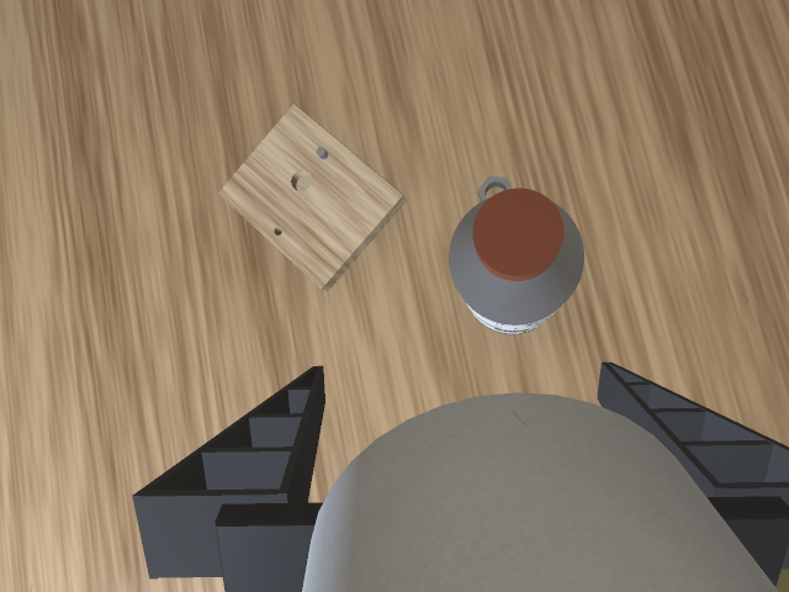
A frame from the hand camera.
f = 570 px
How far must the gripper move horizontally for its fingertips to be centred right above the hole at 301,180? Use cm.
16.3 centimeters
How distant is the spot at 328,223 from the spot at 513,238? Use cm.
18.3 centimeters
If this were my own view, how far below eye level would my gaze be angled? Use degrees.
77 degrees
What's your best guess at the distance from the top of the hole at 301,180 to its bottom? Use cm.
0.9 centimeters
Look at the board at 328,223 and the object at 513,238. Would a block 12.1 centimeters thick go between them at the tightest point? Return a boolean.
false
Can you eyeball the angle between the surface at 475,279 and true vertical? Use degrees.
25 degrees
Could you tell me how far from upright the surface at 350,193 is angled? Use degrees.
90 degrees
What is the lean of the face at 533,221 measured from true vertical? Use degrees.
90 degrees
